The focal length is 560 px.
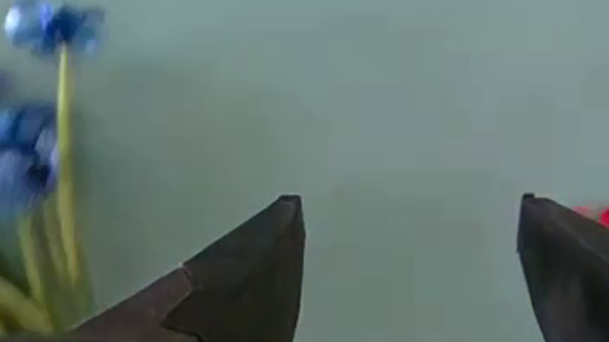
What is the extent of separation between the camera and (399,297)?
8.87 inches

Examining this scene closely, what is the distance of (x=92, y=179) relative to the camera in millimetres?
231

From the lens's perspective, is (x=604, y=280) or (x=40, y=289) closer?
(x=604, y=280)

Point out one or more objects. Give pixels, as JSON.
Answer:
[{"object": "red bloom", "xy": [604, 221]}]

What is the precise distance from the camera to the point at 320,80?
0.746 ft

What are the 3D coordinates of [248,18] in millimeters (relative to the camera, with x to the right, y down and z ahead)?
(-22, -63, 229)

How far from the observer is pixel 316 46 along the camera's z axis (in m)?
0.227

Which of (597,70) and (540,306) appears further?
(597,70)

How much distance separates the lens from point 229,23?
0.229 meters

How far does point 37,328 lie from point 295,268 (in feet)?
0.534

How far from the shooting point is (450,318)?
0.736 feet

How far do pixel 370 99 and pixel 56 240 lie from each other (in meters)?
0.131

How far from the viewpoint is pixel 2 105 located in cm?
23.4

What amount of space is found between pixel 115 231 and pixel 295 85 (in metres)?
0.091

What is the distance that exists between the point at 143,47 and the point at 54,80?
37 mm

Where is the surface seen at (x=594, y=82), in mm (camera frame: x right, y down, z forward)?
(122, -37, 222)

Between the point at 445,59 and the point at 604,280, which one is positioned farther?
the point at 445,59

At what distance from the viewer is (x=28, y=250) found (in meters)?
0.223
